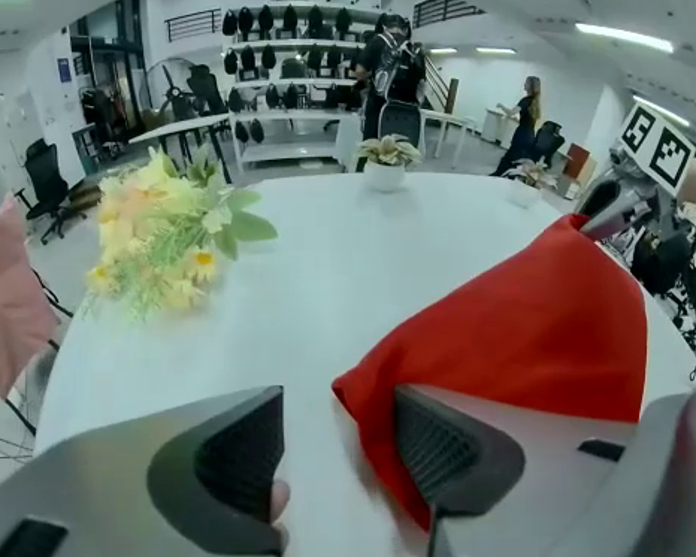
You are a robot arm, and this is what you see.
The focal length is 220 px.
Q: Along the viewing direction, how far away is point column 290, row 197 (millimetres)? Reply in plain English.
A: It's 301 mm away.
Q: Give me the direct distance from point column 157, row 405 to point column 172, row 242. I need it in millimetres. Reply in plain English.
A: ~118 mm
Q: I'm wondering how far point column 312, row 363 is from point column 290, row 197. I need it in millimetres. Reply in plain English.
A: It's about 237 mm.
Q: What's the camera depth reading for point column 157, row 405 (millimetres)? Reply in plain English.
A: Depth: 110 mm.
